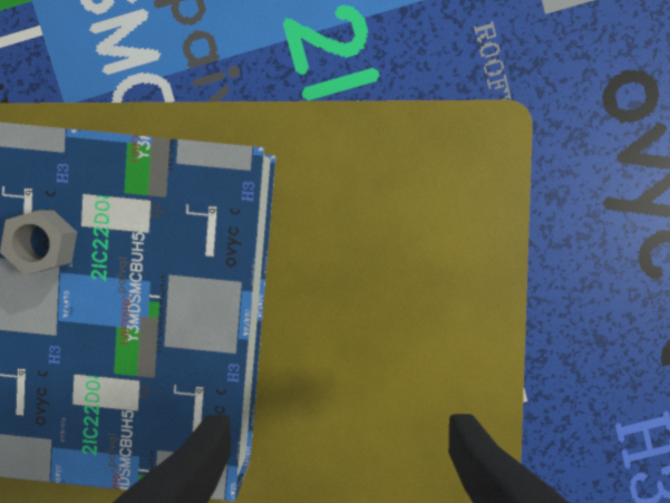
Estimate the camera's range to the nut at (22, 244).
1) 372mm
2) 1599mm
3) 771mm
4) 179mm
4

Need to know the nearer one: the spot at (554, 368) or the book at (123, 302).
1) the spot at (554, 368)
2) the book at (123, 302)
2

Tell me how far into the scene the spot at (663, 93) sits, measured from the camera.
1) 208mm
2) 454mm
1

